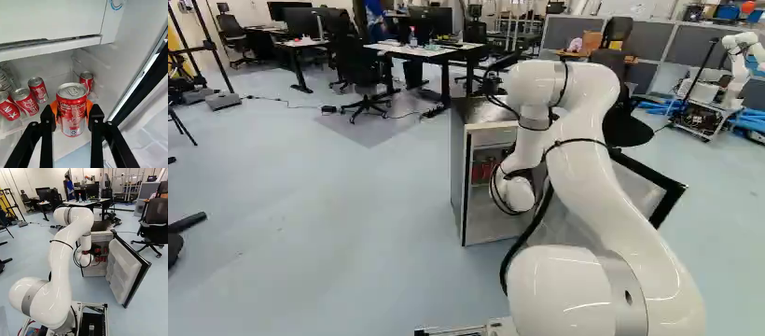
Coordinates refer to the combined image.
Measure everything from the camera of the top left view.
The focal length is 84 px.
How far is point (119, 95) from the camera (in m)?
0.266
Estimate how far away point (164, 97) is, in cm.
13.7
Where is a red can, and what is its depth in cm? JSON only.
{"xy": [38, 89], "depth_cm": 29.6}
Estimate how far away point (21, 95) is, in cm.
25.6
